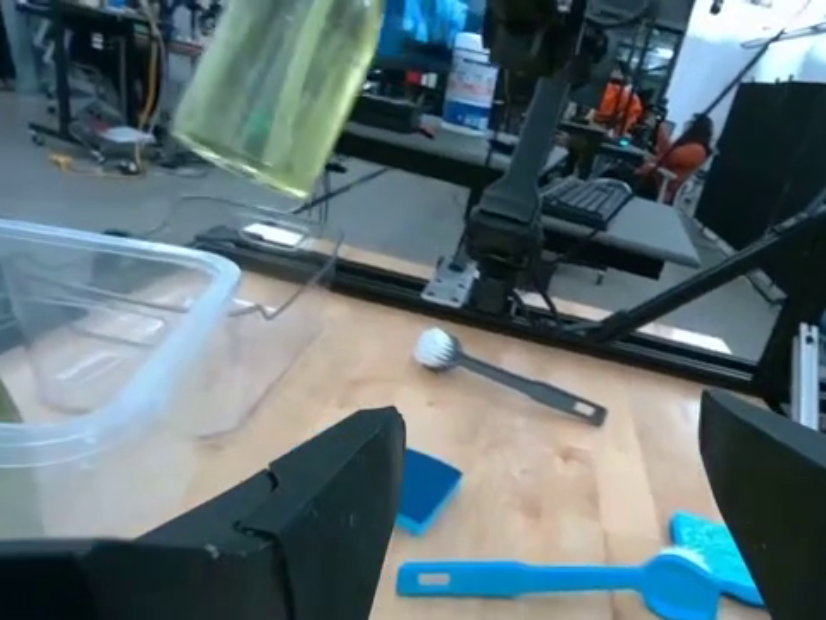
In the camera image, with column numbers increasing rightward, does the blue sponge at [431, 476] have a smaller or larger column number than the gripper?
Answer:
smaller
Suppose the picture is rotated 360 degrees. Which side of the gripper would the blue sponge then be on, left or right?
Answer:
left
